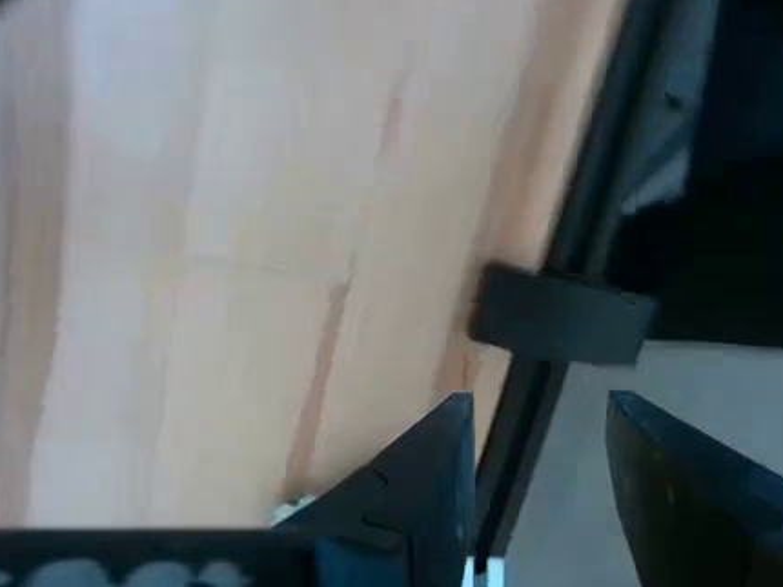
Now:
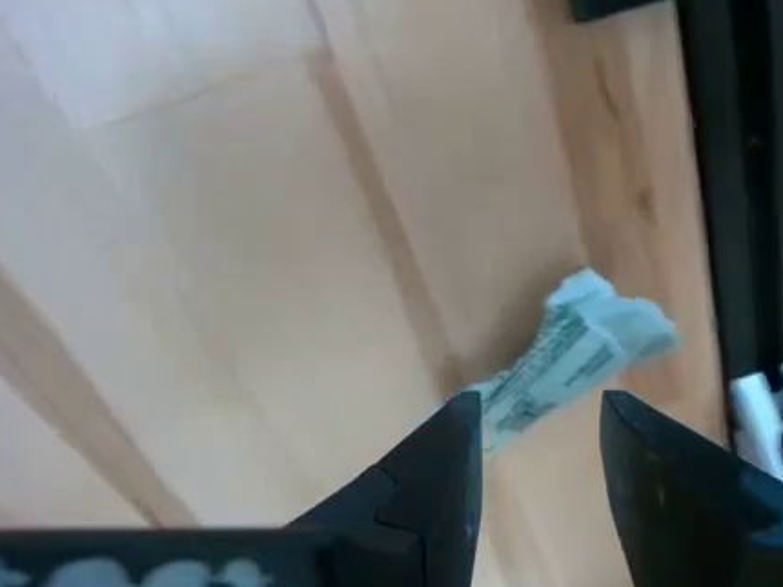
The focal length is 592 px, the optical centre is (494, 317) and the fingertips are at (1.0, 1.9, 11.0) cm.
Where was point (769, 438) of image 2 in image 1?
out of view
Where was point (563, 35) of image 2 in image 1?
[459, 339]
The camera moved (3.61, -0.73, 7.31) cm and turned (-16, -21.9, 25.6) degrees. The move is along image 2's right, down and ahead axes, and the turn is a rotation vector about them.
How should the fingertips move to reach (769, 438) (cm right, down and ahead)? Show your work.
Match in image 1: out of view, so can't triangulate
Depth by eye ≈ 13.2 cm
Right of the camera = (x - centre x) × depth / focal length = (769 - 494) × 13.2 / 592 = 6.1 cm
Down from the camera = (y - centre y) × depth / focal length = (438 - 317) × 13.2 / 592 = 2.7 cm
From the fingertips = (right, down, depth) - fingertips = (6.1, 2.7, 13.2) - (1.0, 1.9, 11.0) = (5.1, 0.8, 2.2) cm
Between the fingers? no
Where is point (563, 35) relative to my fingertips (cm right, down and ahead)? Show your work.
Match in image 1: (459, 339)
Lens distortion: small
Without the rotation = (459, 339) rotated by (16, 21.9, -25.6) degrees = (663, 132)
Shift in x = 663 - 563 = 100 px
Pixels from centre = 663 - 494 = 169 px
Depth = (focal length × move right - pixels from centre × move ahead) / shift = (592 × 3.61 - 169 × 7.31) / 100 = (2137.12 - 1235.39) / 100 = 901.73 / 100 = 9.0 cm
Right of the camera = (x - centre x) × depth / focal length = (563 - 494) × 9.0 / 592 = 1.0 cm
Down from the camera = (y - centre y) × depth / focal length = (35 - 317) × 9.0 / 592 = -4.3 cm
From the fingertips = (right, down, depth) - fingertips = (1.0, -4.3, 9.0) - (1.0, 1.9, 11.0) = (0.0, -6.2, -2.0) cm
Between the fingers? no
